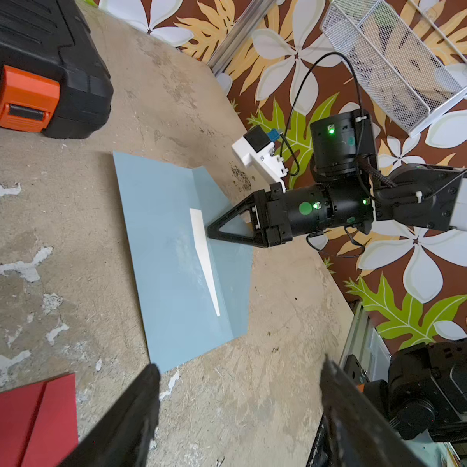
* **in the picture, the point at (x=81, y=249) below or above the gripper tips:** above
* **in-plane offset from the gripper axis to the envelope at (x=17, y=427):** left 0.138 m; down 0.085 m
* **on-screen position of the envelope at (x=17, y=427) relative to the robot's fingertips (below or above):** below
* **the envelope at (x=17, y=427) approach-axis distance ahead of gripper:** 0.029 m
